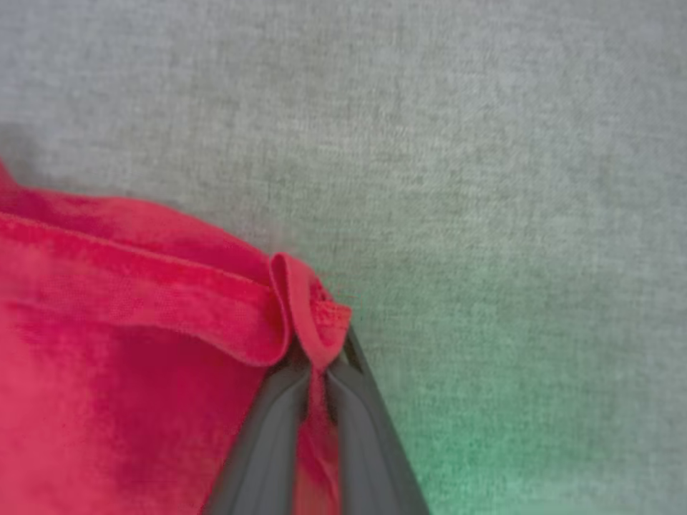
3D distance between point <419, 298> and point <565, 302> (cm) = 4.0
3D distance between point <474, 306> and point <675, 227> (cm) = 6.5
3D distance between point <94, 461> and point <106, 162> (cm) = 7.6
